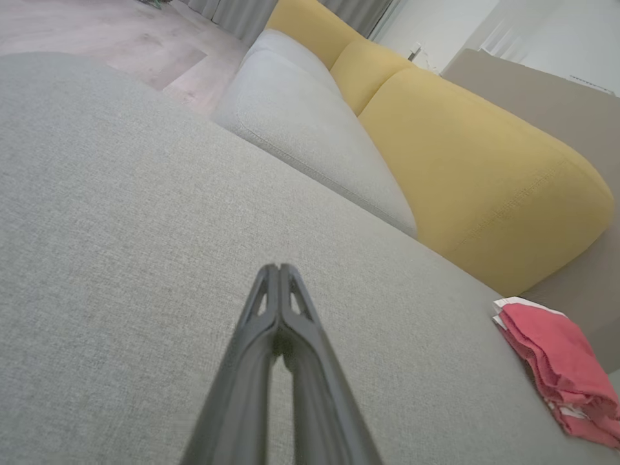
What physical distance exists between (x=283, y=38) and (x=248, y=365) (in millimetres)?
2465

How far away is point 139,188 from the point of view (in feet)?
0.838

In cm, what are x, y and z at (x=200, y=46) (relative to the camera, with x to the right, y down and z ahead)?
(-77.9, -133.0, 220.9)

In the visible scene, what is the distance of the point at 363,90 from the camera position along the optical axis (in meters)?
1.764

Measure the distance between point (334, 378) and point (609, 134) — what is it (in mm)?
1251

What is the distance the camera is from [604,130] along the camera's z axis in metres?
0.960

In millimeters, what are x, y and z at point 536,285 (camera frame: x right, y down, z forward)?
(616, 145, 907)

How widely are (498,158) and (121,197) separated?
847 millimetres

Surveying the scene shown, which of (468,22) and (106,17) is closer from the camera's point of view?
(106,17)

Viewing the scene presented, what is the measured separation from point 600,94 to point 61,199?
1.389 meters

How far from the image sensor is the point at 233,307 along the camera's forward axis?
0.230m

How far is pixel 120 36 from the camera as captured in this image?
4.906 feet

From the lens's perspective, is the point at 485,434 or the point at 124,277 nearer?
the point at 124,277

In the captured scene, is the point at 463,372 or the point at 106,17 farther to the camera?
the point at 106,17

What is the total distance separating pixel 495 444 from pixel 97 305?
0.371 meters

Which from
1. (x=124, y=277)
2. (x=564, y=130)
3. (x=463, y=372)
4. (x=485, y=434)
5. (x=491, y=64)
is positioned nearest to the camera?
(x=124, y=277)

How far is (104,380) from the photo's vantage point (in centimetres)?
15.3

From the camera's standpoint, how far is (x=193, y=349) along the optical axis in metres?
0.192

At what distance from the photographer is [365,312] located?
1.047 ft

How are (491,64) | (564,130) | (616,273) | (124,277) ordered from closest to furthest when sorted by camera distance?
(124,277) < (616,273) < (564,130) < (491,64)

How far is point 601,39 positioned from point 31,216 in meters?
2.040

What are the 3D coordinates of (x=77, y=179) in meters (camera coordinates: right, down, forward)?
(-0.178, -0.041, 0.224)

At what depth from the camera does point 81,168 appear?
0.234 meters
